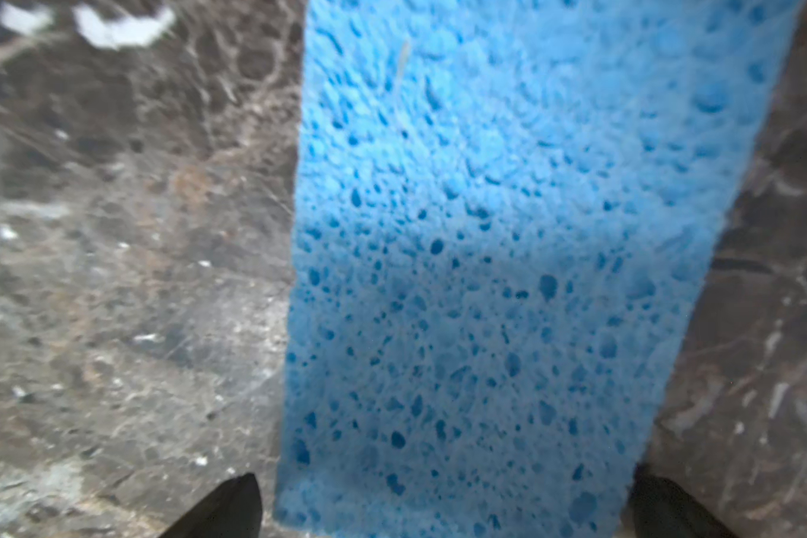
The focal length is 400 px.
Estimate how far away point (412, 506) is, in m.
0.089
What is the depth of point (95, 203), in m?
0.093
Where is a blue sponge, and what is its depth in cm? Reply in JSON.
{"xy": [542, 65], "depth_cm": 6.5}
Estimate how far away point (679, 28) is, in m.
0.062
